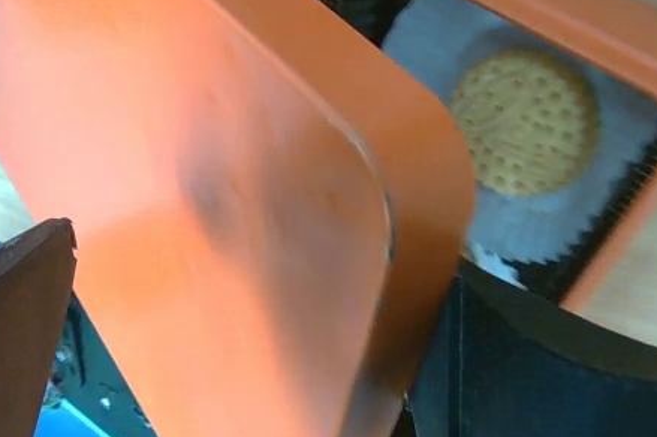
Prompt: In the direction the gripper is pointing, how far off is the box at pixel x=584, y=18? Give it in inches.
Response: Roughly 1.6 inches

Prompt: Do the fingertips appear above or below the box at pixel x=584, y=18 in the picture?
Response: Below

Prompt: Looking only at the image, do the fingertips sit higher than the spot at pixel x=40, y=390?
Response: Yes

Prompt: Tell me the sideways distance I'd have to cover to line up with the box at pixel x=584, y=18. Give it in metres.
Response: 0.085 metres right

